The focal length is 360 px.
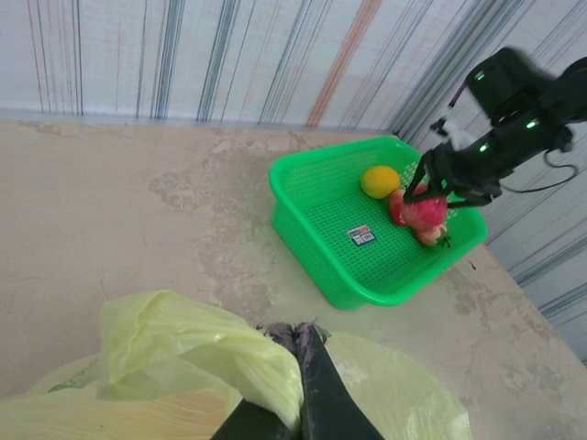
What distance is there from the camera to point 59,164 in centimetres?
49.6

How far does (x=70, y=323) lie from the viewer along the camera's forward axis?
373 millimetres

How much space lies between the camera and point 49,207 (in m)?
0.449

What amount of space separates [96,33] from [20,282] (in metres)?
0.363

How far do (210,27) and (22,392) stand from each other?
21.42 inches

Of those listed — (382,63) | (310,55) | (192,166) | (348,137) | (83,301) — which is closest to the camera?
(83,301)

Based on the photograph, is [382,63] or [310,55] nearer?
[310,55]

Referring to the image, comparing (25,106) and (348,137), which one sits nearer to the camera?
(25,106)

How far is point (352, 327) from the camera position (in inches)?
19.90

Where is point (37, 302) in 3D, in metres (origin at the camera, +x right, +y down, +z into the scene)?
(-0.267, 0.090, 0.374)

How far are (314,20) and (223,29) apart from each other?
169mm

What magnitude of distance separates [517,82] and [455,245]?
1.045 ft

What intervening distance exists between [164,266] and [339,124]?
1.958 ft

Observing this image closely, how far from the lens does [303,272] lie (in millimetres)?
536

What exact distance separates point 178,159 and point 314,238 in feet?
0.919

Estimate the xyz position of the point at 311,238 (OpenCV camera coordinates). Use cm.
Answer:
(2.8, 2.7, 46.3)

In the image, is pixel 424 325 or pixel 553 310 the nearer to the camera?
pixel 424 325

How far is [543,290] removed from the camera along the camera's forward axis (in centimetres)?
74.2

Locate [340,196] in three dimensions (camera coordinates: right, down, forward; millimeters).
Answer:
(97, -40, 685)

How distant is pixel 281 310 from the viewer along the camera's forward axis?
48.0cm

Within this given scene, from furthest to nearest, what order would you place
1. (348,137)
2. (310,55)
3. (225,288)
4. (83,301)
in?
(348,137) > (310,55) > (225,288) > (83,301)

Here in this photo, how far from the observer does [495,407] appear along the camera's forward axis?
20.09 inches

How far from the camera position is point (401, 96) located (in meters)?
0.906
